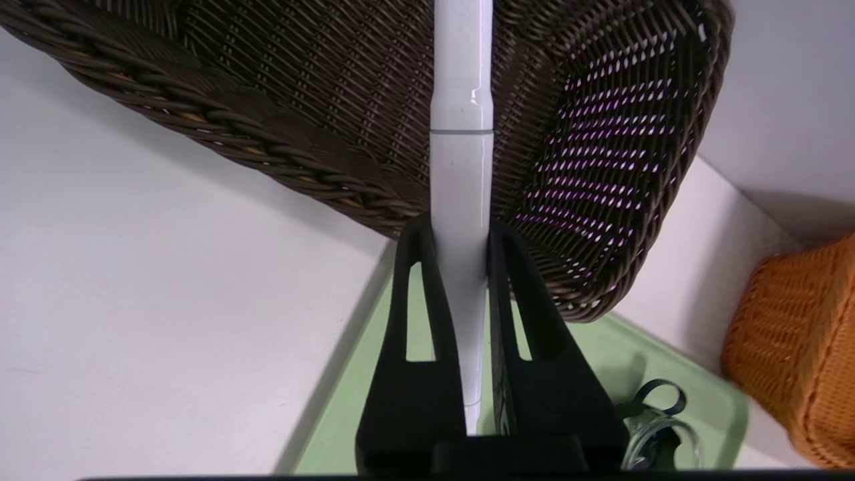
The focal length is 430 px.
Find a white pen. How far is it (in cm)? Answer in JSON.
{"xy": [461, 166], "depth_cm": 11.6}
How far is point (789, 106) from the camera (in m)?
0.28
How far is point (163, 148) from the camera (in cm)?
23.8
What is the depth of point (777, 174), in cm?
34.4
